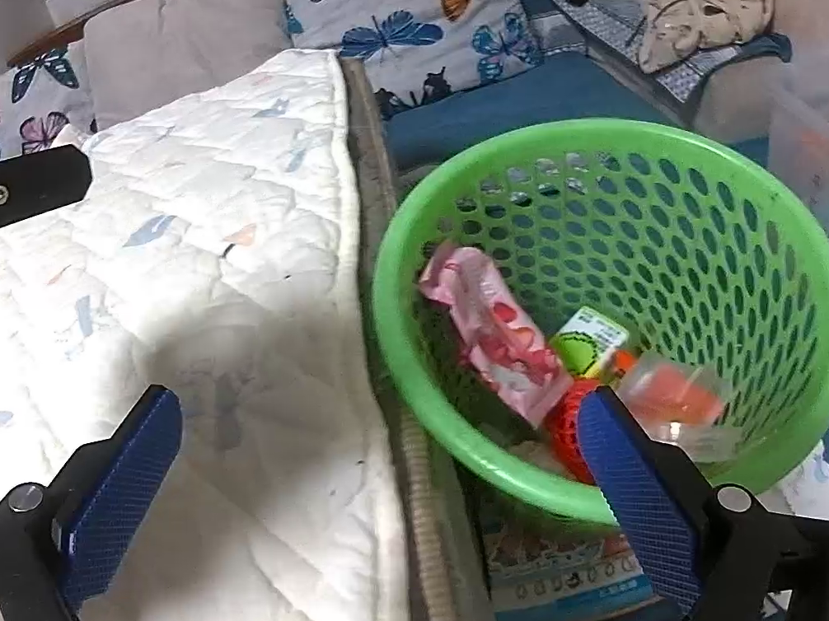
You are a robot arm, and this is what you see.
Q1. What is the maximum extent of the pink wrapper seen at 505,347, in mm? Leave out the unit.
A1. 119

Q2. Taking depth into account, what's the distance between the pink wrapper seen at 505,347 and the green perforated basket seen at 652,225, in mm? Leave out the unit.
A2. 157

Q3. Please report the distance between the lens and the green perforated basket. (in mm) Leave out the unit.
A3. 349

